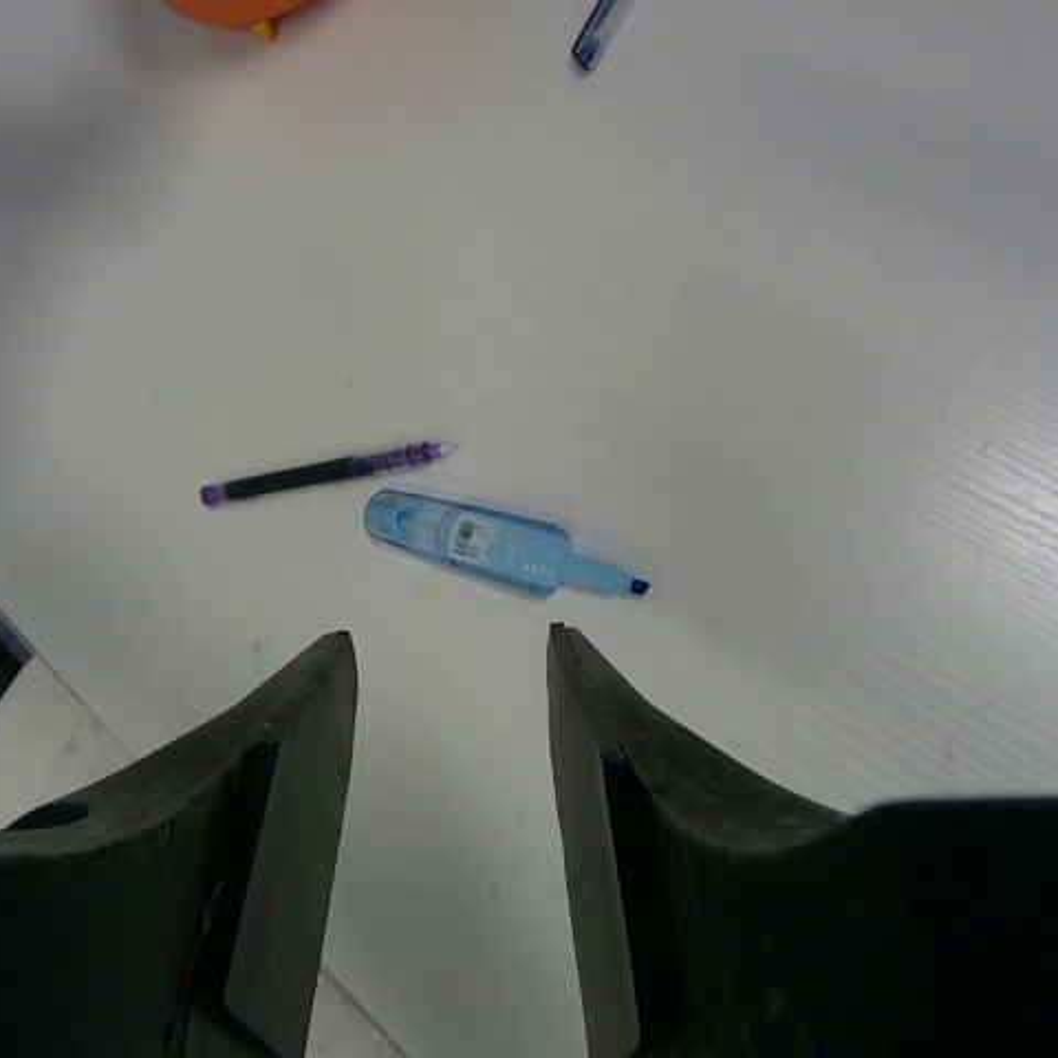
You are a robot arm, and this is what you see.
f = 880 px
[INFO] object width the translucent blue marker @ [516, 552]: 2.6 cm.
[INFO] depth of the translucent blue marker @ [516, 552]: 31.6 cm.
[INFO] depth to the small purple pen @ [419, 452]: 34.5 cm.
